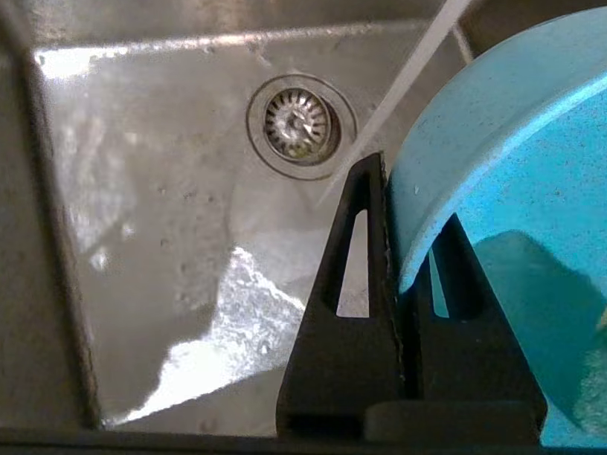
Any idea how wide the drain strainer at pixel <300, 121> is, in cm? No need to be exact. -> 10 cm
Estimate depth: the drain strainer at pixel <300, 121>. Give it in cm. No need to be exact. -> 50 cm
